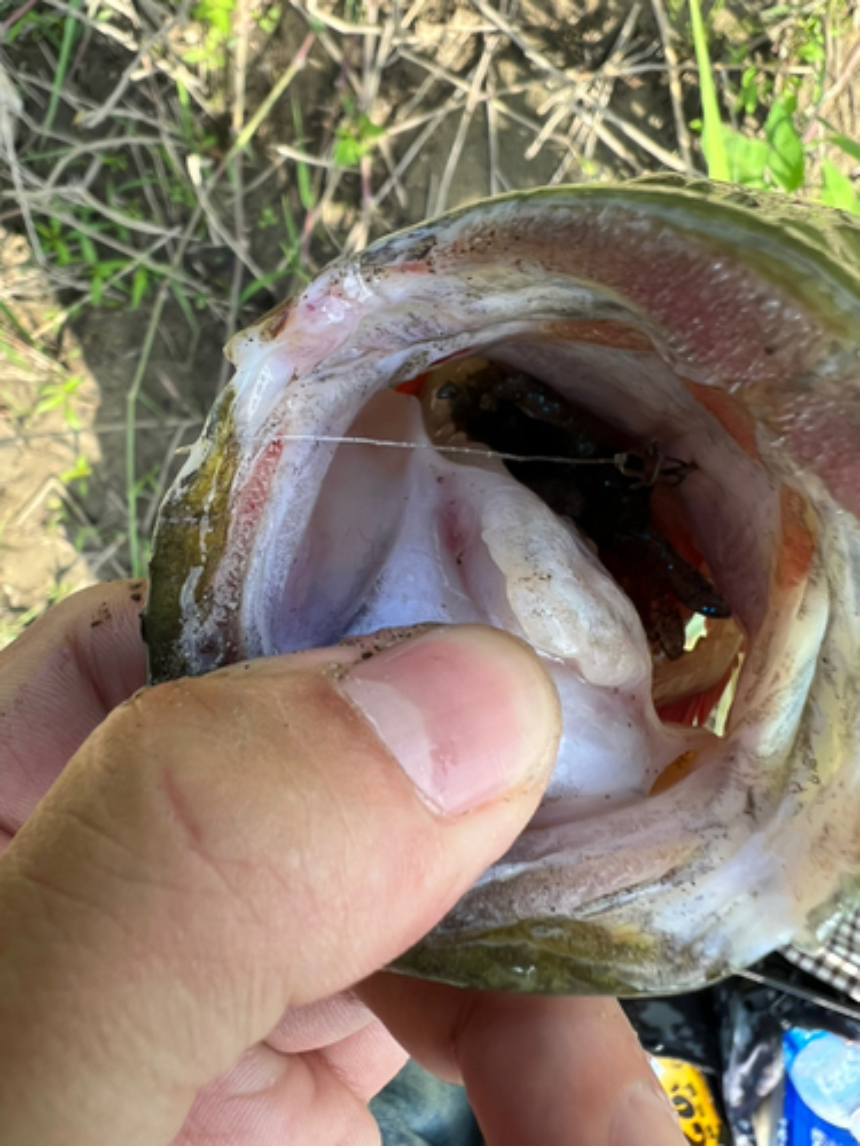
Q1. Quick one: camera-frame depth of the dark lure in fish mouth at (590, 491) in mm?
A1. 116

